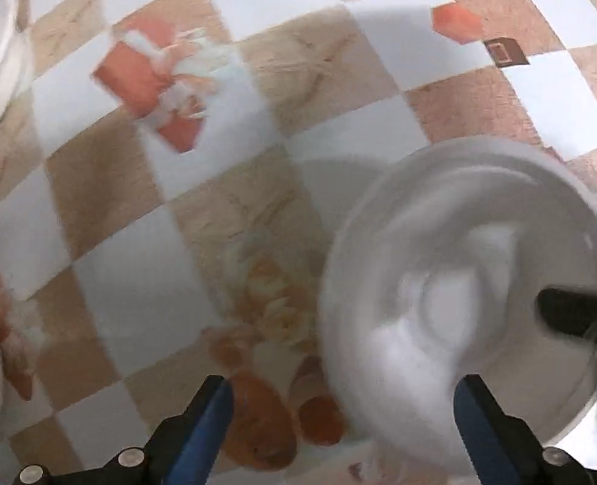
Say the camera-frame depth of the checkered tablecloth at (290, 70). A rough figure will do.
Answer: approx. 161 millimetres
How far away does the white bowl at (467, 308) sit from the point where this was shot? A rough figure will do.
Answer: approx. 146 millimetres
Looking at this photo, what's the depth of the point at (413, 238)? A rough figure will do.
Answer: approx. 141 millimetres
